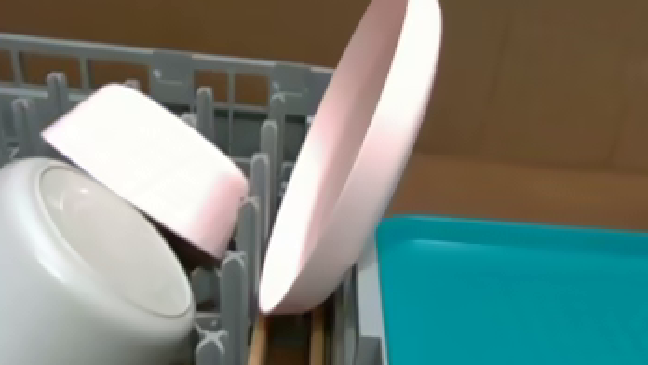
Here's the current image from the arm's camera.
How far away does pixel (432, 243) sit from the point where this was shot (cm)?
about 45.3 centimeters
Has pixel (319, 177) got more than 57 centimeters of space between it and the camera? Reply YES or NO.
NO
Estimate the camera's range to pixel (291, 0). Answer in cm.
about 55.6 centimeters
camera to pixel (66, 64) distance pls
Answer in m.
about 0.547 meters
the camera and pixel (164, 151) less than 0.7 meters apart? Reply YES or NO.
YES
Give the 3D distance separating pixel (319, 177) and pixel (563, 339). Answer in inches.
about 7.2 inches
